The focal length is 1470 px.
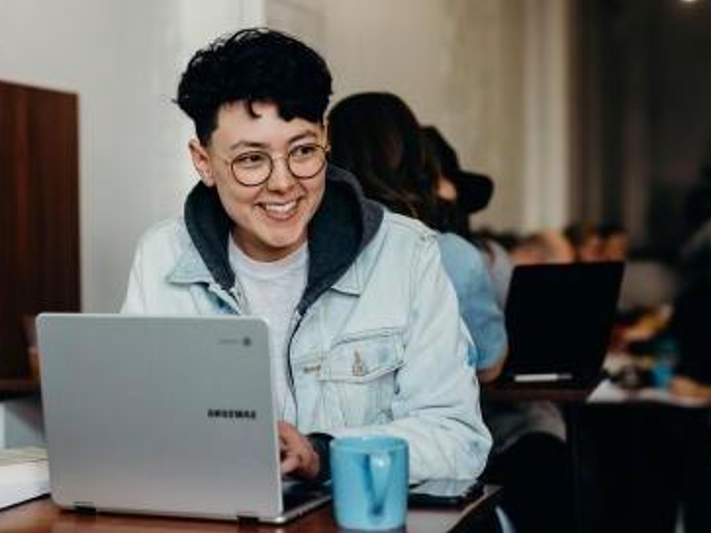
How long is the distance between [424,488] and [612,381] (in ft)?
10.3

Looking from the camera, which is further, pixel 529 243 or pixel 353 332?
pixel 529 243

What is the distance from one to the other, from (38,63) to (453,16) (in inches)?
132

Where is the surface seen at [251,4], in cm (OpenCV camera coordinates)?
(-27, -69, 385)

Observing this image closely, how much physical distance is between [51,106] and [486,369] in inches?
46.3

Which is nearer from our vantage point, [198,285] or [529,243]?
[198,285]

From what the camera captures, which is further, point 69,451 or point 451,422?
point 451,422

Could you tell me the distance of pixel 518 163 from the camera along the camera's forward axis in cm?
833

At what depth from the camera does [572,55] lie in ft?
31.7

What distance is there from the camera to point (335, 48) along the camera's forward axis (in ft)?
15.2

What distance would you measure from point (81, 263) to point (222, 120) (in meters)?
1.69

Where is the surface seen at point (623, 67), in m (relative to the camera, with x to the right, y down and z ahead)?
(2.38, -1.76, 13.15)

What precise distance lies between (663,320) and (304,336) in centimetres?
504

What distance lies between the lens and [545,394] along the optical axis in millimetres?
3203

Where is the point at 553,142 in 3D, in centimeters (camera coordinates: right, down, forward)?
(118, -74, 882)

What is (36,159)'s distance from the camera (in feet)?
11.0

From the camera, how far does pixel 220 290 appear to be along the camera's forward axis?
2.13 meters

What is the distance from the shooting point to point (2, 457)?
1.92m

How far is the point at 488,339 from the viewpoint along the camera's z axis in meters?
3.19

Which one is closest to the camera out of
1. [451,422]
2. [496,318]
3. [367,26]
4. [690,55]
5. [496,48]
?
[451,422]

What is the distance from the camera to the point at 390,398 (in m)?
2.11

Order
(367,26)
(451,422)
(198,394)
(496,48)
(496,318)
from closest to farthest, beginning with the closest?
(198,394)
(451,422)
(496,318)
(367,26)
(496,48)

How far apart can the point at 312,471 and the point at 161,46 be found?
2.30m
